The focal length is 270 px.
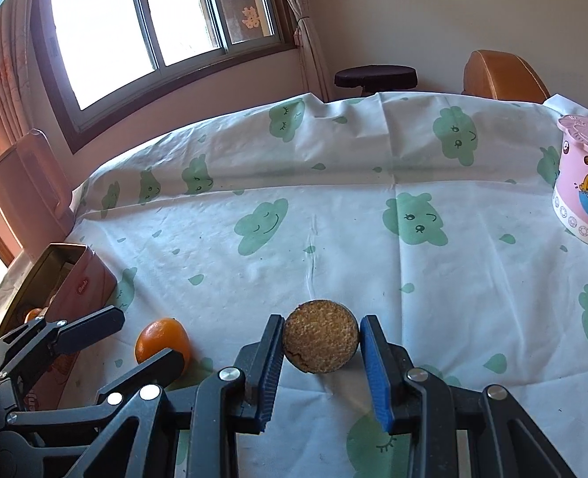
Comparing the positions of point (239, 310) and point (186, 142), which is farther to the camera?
point (186, 142)

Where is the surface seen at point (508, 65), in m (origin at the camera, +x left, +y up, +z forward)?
(-0.861, 0.755, 0.684)

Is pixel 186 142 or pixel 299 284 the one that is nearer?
pixel 299 284

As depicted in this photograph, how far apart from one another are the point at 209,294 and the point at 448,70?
234.3 cm

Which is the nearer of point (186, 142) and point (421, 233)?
point (421, 233)

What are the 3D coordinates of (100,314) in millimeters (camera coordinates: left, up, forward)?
(128, -46, 139)

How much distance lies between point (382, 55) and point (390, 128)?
2.171m

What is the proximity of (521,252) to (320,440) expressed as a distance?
172 millimetres

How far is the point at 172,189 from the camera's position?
31.7 centimetres

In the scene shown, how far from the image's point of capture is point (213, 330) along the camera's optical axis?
159mm

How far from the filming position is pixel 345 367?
12.2 centimetres

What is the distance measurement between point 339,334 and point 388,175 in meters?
0.177

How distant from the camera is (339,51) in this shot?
1881mm

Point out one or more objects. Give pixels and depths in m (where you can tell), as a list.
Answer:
- tin box (84, 284)
- pink kettle (31, 196)
- orange (163, 342): 0.130 m
- halved fruit (320, 336): 0.106 m

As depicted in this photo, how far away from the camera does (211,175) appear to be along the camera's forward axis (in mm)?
292

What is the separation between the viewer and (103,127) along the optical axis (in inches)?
36.14

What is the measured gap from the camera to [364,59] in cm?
185.4

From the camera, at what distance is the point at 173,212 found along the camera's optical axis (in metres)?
0.286
